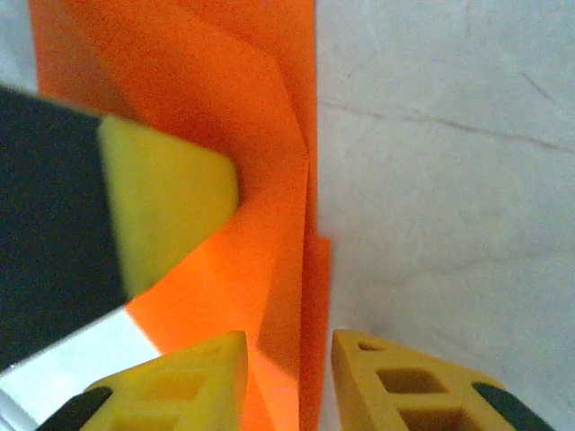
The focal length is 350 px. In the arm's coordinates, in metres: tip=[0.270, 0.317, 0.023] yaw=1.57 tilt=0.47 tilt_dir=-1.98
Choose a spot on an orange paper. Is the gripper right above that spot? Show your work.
Orange paper: at (218, 74)
Where the gripper would land: (303, 330)
Error right in the picture ≈ -0.022 m
Error up in the picture ≈ 0.070 m
Picture right, in the arm's axes = (cos(yaw), sin(yaw)) = (cos(1.57), sin(1.57)) = (0.001, 1.000)
Picture up, in the arm's axes = (-sin(yaw), cos(yaw)) = (-1.000, 0.001)
Move = error right × picture right + error up × picture up = -0.022 × (0.001, 1.000) + 0.070 × (-1.000, 0.001) = (-0.070, -0.022) m
New position = tip + move = (0.270, 0.317) + (-0.070, -0.022) = (0.200, 0.295) m
Distance to move = √((-0.070)² + (-0.022)²) = 0.073 m
Lined up (within 0.02 m)? 0.073 ≥ 0.02, so no
